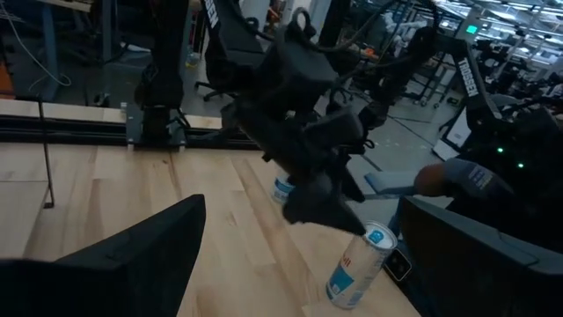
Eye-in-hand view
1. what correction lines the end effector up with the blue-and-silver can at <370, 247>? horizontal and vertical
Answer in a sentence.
Pointing the fingers straight at the blue-and-silver can at <370, 247> calls for a shift of 105 mm right and 181 mm down.
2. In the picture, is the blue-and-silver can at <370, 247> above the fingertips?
No.
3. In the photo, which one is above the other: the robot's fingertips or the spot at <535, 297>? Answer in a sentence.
In the photo, the robot's fingertips are above the spot at <535, 297>.
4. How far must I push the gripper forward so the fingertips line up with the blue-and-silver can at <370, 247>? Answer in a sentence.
Along the gripper's pointing direction, the blue-and-silver can at <370, 247> lies ahead of the fingertips by 218 mm.
